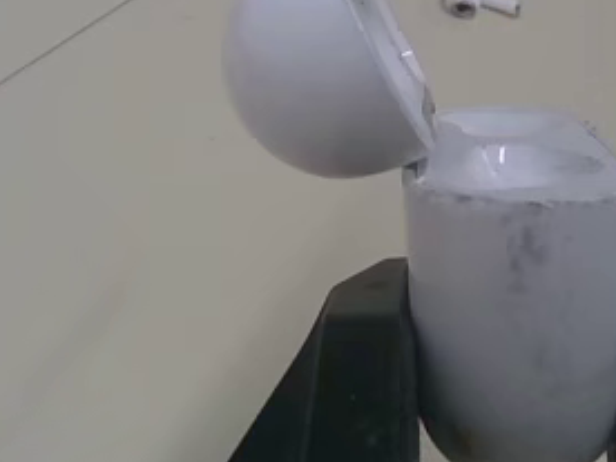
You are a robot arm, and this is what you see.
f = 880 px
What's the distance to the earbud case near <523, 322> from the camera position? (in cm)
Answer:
6.8
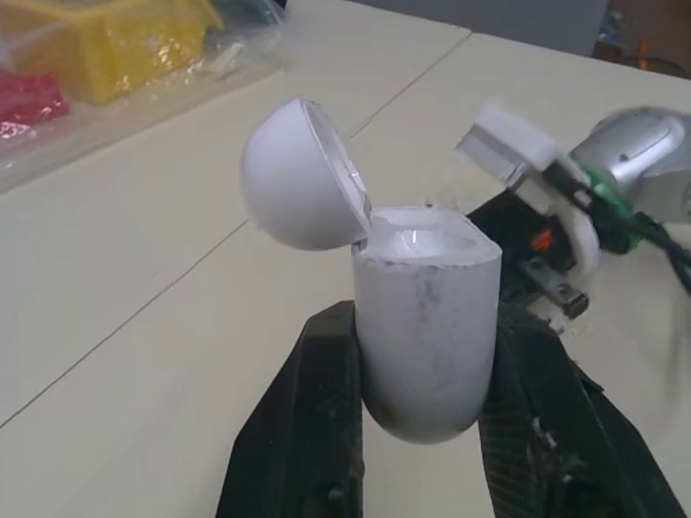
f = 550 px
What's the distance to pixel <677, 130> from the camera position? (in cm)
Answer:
26.9
